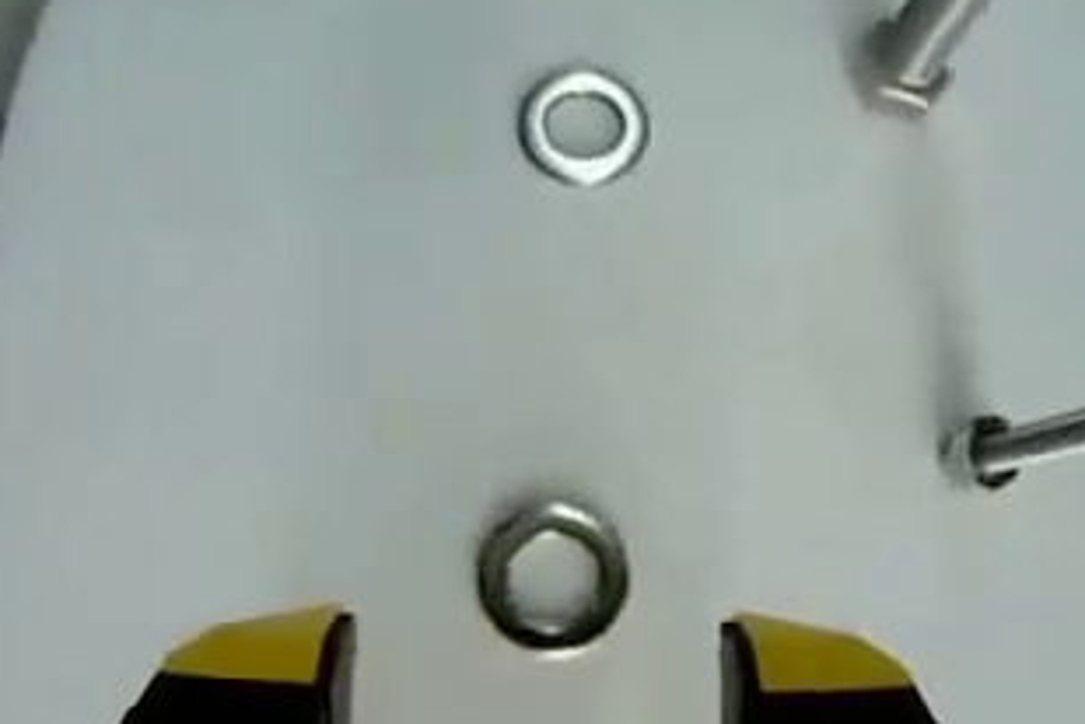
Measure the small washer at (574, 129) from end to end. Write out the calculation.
Physical span ≈ 3.4 cm
Edge pixels: (523, 129), (645, 129)
Span in the image = 645 - 523 = 122 px
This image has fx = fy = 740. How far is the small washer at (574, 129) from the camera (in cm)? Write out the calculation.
Depth = focal length × physical span / span in the image = 740 × 3.4 / 122 = 20.6 cm
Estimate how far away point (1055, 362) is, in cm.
17.3
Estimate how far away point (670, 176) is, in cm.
19.7
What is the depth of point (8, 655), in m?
0.164
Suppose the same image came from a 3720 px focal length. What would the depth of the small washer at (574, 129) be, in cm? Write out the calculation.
Depth = focal length × physical span / span in the image = 3720 × 3.4 / 122 = 103.7 cm
